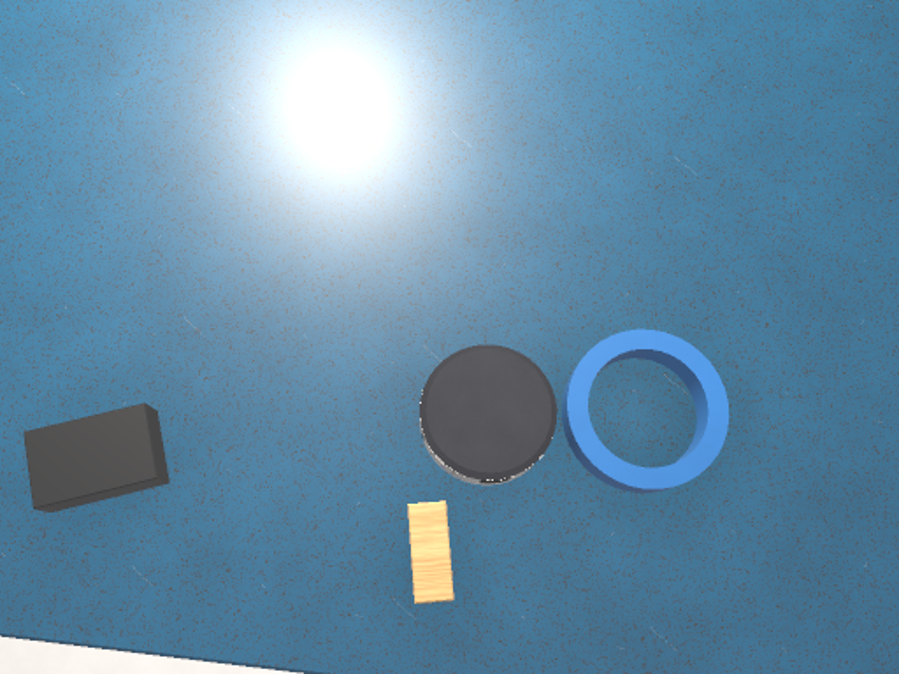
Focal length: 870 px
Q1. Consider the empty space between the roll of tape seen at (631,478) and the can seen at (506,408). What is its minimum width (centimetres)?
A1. ~0.7cm.

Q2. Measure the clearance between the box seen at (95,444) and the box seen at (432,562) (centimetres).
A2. ~15.1cm.

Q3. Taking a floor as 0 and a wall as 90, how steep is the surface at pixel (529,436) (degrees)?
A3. ~0°.

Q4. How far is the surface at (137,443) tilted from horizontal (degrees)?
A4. ~0°.

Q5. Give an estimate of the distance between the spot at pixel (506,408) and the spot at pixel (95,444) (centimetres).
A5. ~25.0cm.

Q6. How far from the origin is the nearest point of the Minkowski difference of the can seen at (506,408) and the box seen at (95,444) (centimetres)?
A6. ~16.1cm.

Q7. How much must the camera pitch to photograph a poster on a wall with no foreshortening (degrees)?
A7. ~74°.

